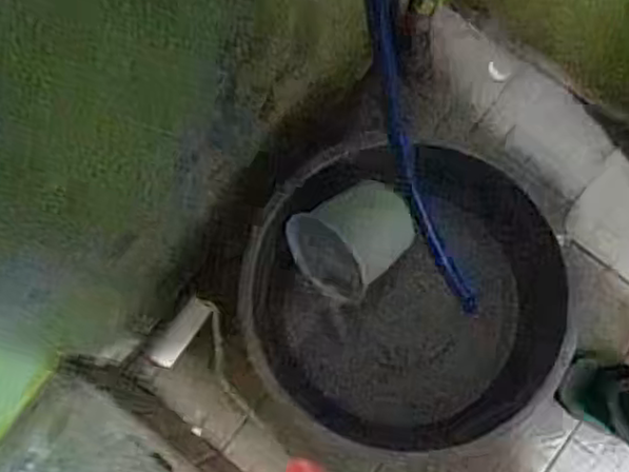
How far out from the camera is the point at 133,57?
2.693 ft

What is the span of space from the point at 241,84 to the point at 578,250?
58.2cm

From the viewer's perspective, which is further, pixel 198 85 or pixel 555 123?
pixel 555 123

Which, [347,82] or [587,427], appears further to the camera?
[587,427]

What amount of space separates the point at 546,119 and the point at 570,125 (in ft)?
0.13

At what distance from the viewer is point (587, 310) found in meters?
1.08

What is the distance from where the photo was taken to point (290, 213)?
0.94m

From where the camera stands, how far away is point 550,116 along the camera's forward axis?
3.736ft

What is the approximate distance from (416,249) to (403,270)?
0.04 m

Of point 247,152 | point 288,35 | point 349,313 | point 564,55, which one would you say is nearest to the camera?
point 288,35

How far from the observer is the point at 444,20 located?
1133mm

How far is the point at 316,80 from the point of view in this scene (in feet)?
2.89

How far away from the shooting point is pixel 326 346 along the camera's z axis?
101.2 centimetres

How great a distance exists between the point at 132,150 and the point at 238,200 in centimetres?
14.5

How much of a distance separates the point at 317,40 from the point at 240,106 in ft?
0.40

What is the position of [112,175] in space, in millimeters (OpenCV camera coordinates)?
(-249, -75, 912)

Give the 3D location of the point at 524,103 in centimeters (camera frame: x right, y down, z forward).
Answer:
(33.5, -21.1, 114.6)

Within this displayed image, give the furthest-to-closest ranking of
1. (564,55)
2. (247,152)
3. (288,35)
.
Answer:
(564,55), (247,152), (288,35)

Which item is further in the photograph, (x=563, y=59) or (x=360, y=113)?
(x=563, y=59)

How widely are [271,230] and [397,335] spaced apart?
0.783 feet

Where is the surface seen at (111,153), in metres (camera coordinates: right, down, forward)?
(-0.246, -0.100, 0.897)

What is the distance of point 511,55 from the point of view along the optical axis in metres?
1.15

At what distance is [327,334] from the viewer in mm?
1011
